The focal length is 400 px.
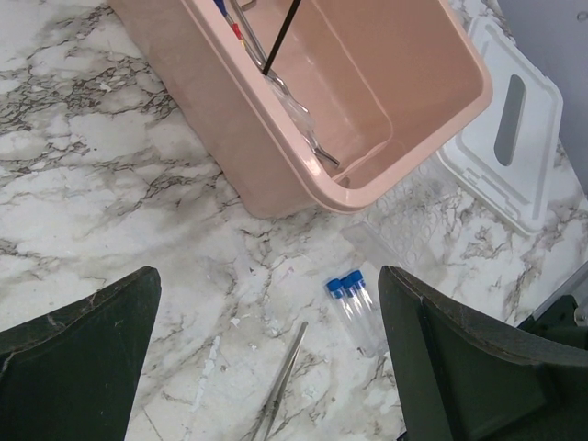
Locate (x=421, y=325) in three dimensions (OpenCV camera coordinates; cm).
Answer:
(3.3, 2.8, 10.4)

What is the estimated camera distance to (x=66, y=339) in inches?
3.28

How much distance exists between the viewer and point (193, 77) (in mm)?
292

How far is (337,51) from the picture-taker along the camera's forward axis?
411 millimetres

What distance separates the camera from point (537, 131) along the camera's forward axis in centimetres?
59.1

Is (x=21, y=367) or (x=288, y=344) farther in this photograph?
(x=288, y=344)

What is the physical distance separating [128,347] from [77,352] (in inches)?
1.17

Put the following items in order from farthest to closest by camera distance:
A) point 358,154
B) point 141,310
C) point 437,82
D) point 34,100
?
point 358,154 > point 437,82 > point 34,100 > point 141,310

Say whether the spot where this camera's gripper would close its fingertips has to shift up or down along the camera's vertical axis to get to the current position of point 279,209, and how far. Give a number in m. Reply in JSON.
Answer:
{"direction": "up", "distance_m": 0.029}

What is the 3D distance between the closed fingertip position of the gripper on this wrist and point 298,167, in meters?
0.095

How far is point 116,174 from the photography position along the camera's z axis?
0.315m

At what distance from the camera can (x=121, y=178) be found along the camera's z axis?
317 millimetres

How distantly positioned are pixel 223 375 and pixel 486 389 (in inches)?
11.05

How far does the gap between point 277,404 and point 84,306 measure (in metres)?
0.274

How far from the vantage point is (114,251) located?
302 millimetres

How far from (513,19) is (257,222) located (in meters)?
0.617

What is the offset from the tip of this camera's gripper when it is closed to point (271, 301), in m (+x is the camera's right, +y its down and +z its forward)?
(-0.012, 0.052, 0.205)

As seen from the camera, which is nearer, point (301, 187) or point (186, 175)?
point (301, 187)

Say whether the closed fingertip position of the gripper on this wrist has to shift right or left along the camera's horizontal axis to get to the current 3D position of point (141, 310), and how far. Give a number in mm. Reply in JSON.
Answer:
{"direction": "left", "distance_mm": 41}

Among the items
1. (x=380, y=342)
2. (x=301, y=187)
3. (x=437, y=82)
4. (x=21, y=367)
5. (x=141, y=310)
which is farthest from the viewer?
(x=380, y=342)

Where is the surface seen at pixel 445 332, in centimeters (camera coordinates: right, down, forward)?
(3.4, 2.5, 9.0)

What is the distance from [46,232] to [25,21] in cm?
17.0

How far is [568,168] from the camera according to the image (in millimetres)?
643

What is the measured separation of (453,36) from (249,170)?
0.664 ft

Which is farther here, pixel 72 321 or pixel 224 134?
pixel 224 134

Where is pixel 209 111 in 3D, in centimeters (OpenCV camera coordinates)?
(-6.4, -8.3, 30.4)

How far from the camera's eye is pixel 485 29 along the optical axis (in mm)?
593
